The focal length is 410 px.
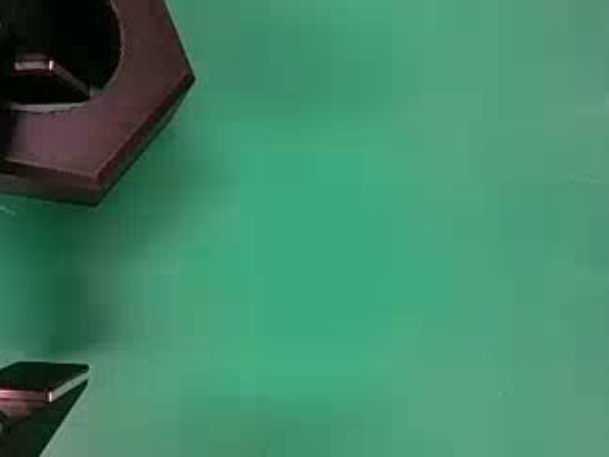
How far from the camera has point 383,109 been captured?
257mm

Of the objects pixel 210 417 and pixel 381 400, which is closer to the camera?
pixel 210 417

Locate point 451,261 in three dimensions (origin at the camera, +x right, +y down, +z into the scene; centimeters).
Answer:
(9.5, 2.2, 27.2)

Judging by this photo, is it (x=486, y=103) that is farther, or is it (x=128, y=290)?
(x=486, y=103)

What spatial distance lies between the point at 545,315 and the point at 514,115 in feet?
0.486

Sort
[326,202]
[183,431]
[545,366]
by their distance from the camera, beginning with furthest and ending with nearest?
[545,366] > [326,202] > [183,431]

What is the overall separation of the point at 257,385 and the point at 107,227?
0.350ft

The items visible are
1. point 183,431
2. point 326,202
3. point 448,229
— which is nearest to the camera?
point 183,431

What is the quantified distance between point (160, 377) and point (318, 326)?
85 mm

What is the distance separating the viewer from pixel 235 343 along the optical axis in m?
0.203

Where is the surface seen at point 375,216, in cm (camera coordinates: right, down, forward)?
(4.2, -0.7, 24.7)

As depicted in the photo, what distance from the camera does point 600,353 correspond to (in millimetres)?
332

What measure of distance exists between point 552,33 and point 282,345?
1.072ft

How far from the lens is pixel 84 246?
17.7 centimetres

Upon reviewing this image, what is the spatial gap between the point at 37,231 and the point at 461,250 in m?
0.243

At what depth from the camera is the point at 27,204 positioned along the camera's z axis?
0.168m

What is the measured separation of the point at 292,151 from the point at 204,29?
7.7 centimetres

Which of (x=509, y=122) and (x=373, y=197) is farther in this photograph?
(x=509, y=122)

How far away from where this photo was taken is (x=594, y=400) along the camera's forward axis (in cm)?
32.5

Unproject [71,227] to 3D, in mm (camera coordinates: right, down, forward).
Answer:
(-103, 0, 175)

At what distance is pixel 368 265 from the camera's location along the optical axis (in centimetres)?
24.2

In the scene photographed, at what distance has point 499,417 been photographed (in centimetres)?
27.9

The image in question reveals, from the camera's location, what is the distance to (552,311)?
0.311 m
